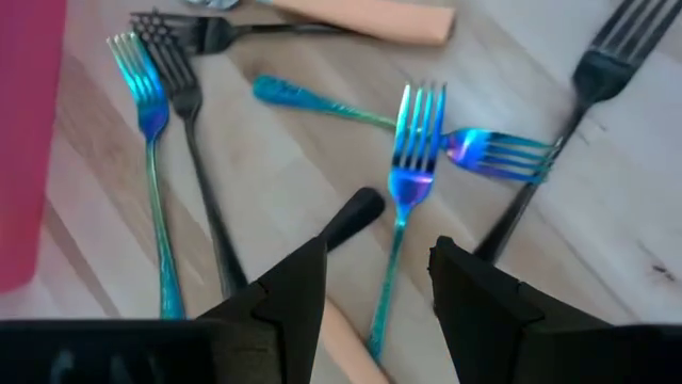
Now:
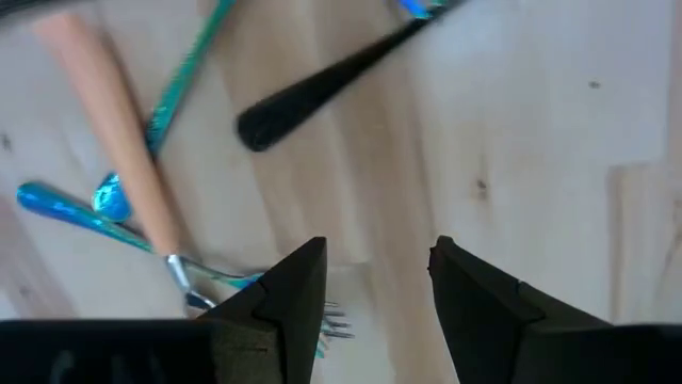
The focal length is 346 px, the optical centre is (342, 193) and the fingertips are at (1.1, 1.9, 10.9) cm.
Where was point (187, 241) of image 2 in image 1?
out of view
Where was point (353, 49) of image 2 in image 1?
[492, 223]
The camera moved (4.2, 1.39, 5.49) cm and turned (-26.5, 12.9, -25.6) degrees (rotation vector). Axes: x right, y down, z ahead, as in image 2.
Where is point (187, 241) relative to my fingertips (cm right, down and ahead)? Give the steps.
Match in image 1: out of view, so can't triangulate
Depth ≈ 18.0 cm
Right of the camera = (x - centre x) * depth / focal length = (187 - 342) * 18.0 / 346 = -8.1 cm
Down from the camera = (y - centre y) * depth / focal length = (241 - 193) * 18.0 / 346 = 2.5 cm
Offset = (right, down, depth) - fingertips = (-8.1, 2.5, 18.0) - (1.1, 1.9, 10.9) = (-9.2, 0.6, 7.1) cm
Between the fingers? no
